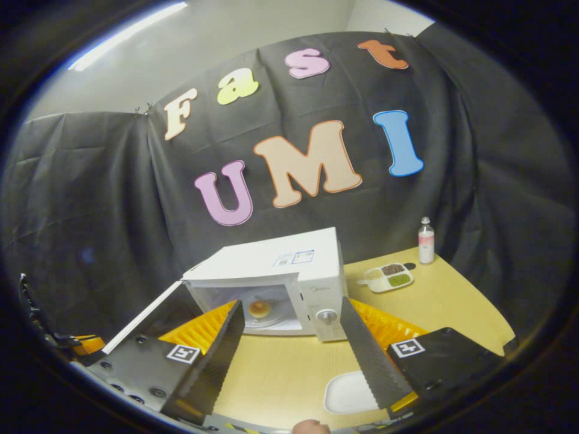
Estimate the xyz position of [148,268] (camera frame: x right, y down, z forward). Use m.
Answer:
(-0.807, 0.331, 0.860)

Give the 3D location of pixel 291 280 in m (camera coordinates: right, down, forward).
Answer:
(0.003, 0.151, 0.387)

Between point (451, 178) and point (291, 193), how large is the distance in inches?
28.01

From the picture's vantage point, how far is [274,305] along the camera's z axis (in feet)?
1.818

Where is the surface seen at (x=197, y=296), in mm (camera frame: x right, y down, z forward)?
(-260, 253, 463)

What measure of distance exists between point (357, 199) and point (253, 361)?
72.2 centimetres

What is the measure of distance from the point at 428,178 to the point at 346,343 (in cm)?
73.3

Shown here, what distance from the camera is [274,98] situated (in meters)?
0.685

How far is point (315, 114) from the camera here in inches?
26.58

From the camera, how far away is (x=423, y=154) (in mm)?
610

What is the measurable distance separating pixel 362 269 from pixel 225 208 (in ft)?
2.197

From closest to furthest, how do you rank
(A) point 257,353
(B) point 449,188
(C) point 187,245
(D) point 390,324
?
(D) point 390,324, (A) point 257,353, (B) point 449,188, (C) point 187,245

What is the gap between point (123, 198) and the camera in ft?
2.572

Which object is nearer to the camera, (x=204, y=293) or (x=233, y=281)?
(x=233, y=281)

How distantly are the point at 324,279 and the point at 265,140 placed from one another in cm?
65.8

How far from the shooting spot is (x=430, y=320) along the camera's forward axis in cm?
33.1

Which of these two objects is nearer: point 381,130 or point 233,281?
point 233,281

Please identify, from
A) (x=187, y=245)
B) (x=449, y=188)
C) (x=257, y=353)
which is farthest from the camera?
(x=187, y=245)

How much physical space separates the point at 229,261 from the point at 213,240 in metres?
0.454

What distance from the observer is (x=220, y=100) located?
2.442 ft

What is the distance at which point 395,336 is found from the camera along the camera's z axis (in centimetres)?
7.7

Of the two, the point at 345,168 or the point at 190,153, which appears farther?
the point at 190,153

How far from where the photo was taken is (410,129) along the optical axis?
0.594 m
